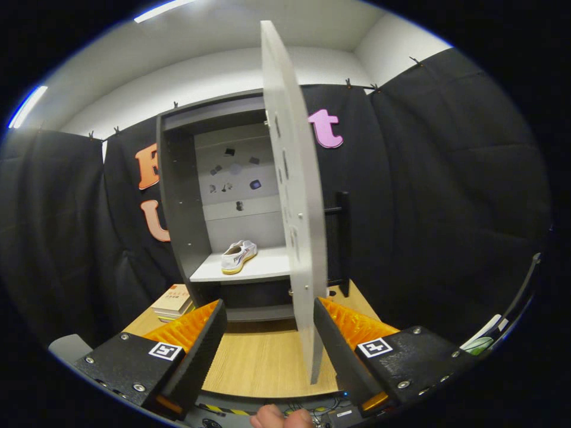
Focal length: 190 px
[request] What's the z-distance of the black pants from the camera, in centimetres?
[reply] no black pants in view
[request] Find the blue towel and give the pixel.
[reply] no blue towel in this image
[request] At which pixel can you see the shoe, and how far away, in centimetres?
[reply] 239,256, 57.8 centimetres
